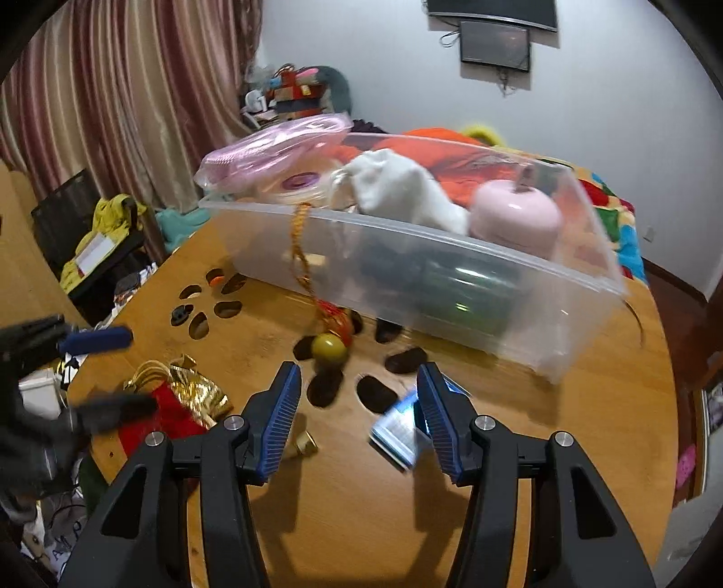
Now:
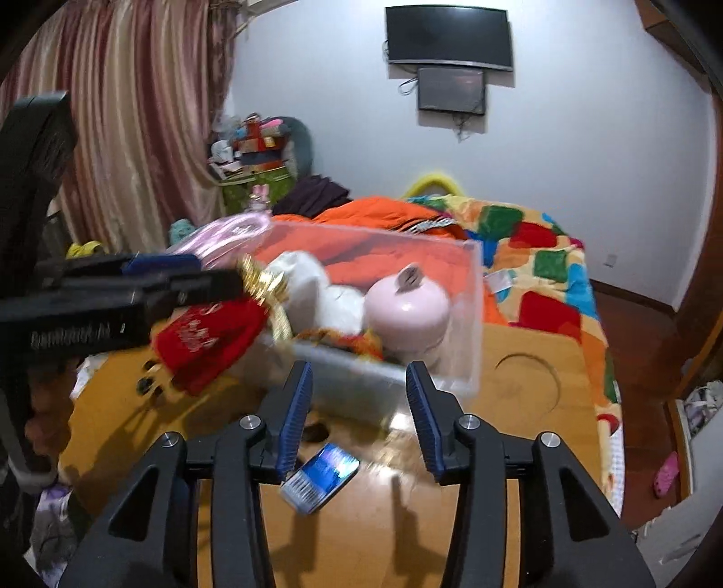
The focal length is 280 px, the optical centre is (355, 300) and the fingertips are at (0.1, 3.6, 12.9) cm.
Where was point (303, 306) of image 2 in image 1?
[405, 197]
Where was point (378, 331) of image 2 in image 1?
[492, 230]
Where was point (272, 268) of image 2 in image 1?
[357, 164]
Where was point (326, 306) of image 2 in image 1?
[434, 196]
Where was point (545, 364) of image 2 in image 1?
[627, 305]
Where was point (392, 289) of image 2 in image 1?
[505, 188]
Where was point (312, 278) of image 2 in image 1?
[412, 170]
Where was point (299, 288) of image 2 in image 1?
[397, 180]
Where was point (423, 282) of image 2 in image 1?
[533, 188]
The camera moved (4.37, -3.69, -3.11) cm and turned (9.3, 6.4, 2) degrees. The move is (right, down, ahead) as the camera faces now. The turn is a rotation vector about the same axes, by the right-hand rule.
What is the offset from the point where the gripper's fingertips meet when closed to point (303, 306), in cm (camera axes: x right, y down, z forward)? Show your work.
In image 1: (405, 197)
Lens distortion: small
With the camera's turn undone = (405, 197) rotated by (-9.3, -6.4, -2) degrees = (369, 246)
Shift in x = 369 - 303 = 66 px
Pixels from centre = 369 - 355 = 14 px
Depth = (focal length * move right - pixels from centre * move ahead) / shift = (280 * 4.37 - 14 * (-3.11)) / 66 = (1223.6 - (-43.54)) / 66 = 1267.14 / 66 = 19.2 cm
Right of the camera = (x - centre x) * depth / focal length = (303 - 355) * 19.2 / 280 = -3.6 cm
Down from the camera = (y - centre y) * depth / focal length = (306 - 300) * 19.2 / 280 = 0.4 cm
From the fingertips = (right, down, depth) - fingertips = (-3.6, 0.4, 19.2) - (0.1, 3.6, 12.9) = (-3.7, -3.2, 6.3) cm
Between the fingers? no
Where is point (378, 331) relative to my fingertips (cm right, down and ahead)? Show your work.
In image 1: (492, 230)
Lens distortion: too large to triangulate
Depth: about 17.9 cm
Right of the camera = (x - centre x) * depth / focal length = (378 - 355) * 17.9 / 280 = 1.5 cm
Down from the camera = (y - centre y) * depth / focal length = (331 - 300) * 17.9 / 280 = 2.0 cm
From the fingertips = (right, down, depth) - fingertips = (1.5, 2.0, 17.9) - (0.1, 3.6, 12.9) = (1.4, -1.6, 5.0) cm
Between the fingers? no
